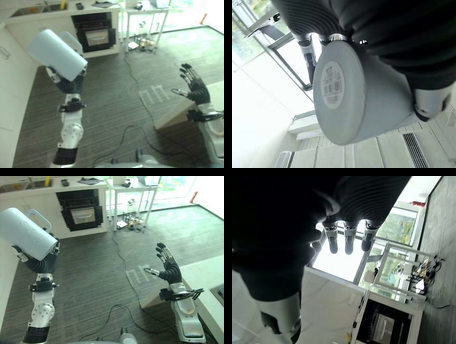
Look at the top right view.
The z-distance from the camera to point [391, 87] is 3 in.
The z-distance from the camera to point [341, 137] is 3 in.
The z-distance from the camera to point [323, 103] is 4 in.
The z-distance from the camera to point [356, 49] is 3 in.
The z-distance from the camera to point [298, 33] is 4 in.
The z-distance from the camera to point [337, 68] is 3 in.
